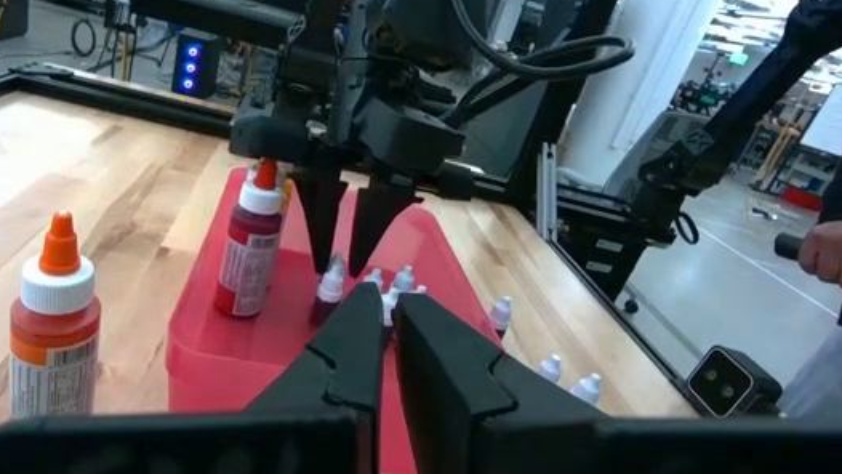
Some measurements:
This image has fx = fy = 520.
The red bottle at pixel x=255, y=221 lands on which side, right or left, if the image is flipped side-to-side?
right
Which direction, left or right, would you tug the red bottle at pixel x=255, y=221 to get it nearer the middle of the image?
right
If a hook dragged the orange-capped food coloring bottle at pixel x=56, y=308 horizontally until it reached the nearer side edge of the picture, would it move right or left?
left
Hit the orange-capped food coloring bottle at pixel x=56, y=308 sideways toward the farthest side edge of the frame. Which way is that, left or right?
right
